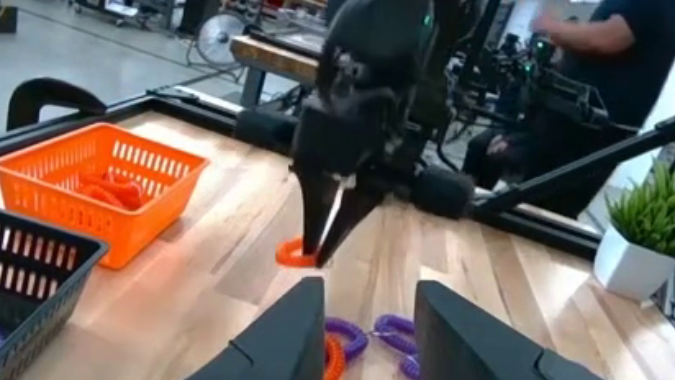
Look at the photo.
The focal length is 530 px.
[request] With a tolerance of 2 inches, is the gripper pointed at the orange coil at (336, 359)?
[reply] Nope
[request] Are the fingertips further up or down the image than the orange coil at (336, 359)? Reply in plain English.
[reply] In the image, the fingertips appear further up.
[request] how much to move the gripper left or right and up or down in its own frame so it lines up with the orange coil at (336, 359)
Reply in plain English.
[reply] In the gripper's own frame, pointing the fingers straight at the orange coil at (336, 359) calls for a shift of 0.3 inches to the left and 6.1 inches down.
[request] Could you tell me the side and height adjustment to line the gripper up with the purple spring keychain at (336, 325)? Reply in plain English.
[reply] Just 0.3 inches to the left and 6.3 inches down.
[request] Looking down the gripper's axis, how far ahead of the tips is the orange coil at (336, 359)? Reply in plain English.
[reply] The orange coil at (336, 359): 7.9 inches.
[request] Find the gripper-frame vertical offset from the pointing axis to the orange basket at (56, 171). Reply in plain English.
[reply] For the arm to point straight at the orange basket at (56, 171), its up/down shift in the gripper frame is 2.4 inches down.
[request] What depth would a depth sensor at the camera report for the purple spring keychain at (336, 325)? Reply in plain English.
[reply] 15.9 inches from the camera.
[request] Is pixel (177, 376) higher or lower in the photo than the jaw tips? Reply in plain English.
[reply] Pixel (177, 376) is lower in the photo.
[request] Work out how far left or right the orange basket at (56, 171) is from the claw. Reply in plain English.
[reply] About 9.6 inches to the left.
